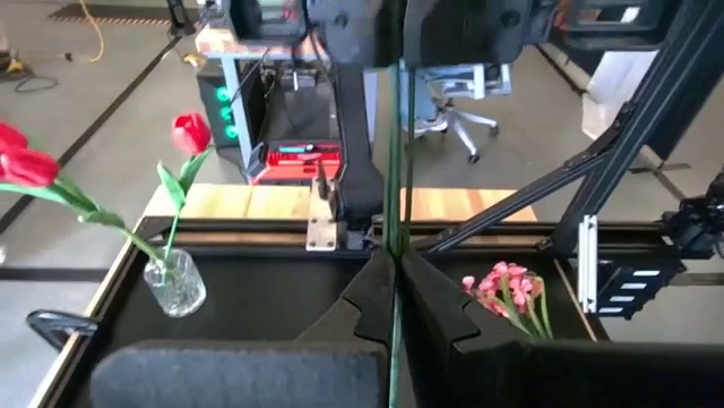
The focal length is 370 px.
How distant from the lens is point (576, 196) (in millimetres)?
573

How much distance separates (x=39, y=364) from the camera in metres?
1.321

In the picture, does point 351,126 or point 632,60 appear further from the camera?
point 632,60

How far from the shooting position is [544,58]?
346.5 centimetres

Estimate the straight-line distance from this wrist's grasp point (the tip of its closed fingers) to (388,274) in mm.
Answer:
25

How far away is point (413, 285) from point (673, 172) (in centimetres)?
293.3

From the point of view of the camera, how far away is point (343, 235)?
2.070 ft

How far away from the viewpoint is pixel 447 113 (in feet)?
7.891

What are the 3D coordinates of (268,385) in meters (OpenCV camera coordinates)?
(-0.009, 0.017, 0.035)

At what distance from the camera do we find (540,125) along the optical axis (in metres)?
2.594

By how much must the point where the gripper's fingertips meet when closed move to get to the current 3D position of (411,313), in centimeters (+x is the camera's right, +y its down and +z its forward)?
(0.1, 0.6, -2.4)

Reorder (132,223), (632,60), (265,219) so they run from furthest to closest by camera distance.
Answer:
1. (632,60)
2. (132,223)
3. (265,219)

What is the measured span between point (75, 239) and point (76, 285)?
301 mm

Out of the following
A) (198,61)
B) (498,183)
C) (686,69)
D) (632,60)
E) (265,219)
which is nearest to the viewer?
(686,69)

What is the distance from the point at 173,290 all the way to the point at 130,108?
2707 mm

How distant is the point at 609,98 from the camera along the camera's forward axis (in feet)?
8.768

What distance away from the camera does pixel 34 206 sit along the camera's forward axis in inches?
75.01

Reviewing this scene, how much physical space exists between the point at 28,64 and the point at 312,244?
390.9 centimetres

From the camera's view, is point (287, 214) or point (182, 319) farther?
point (287, 214)

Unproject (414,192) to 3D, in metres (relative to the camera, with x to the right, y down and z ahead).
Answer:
(0.104, -0.031, 0.761)

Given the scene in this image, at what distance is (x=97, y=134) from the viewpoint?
240.4 cm

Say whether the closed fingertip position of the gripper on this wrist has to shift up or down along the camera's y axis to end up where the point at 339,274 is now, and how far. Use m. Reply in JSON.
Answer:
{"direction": "down", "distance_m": 0.094}

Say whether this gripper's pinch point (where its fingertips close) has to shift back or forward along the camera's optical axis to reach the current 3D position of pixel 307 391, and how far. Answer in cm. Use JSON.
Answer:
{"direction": "back", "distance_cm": 7.4}

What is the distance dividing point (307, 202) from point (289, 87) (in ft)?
6.454

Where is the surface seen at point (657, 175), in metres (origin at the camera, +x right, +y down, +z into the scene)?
(1.840, -0.201, 2.273)

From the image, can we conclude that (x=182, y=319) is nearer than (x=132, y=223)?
Yes

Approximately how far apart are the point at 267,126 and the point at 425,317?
2.240 meters
